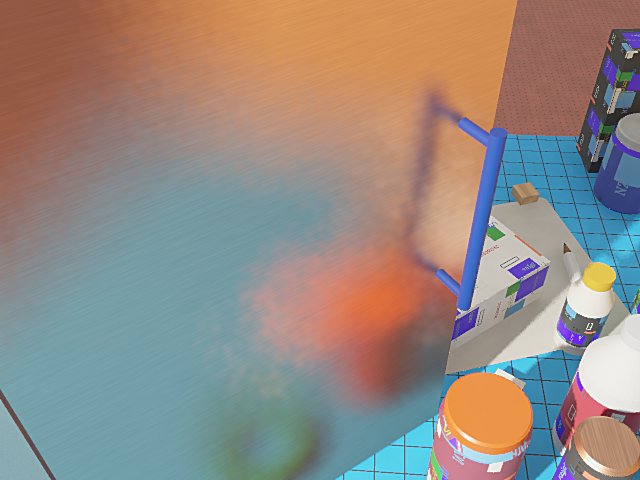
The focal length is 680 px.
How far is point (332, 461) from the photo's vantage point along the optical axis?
2.062ft

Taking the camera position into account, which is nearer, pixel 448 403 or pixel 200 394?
pixel 200 394

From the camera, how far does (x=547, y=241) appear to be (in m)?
0.888

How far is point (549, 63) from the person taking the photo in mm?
2479

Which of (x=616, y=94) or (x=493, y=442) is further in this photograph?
(x=616, y=94)

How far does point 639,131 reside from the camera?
86.4cm

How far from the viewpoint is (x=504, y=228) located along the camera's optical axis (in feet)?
2.672

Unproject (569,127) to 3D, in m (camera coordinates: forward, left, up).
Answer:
(2.191, -0.807, 0.364)

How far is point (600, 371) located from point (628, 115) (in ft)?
1.458

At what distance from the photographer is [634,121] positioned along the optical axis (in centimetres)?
87.9

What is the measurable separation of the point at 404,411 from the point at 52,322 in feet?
1.313

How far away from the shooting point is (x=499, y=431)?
0.536 meters

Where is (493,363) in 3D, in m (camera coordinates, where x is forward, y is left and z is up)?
(0.752, -0.193, -0.137)

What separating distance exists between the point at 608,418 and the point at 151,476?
1.187 ft

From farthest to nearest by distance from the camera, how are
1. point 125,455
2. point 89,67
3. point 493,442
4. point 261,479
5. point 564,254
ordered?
point 564,254
point 261,479
point 493,442
point 125,455
point 89,67

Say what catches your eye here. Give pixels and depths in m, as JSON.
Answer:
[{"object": "jar", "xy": [481, 430], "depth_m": 0.537}, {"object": "bottle", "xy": [585, 309], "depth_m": 0.707}]

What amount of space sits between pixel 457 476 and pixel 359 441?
10.3cm

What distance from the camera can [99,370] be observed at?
38.0 centimetres
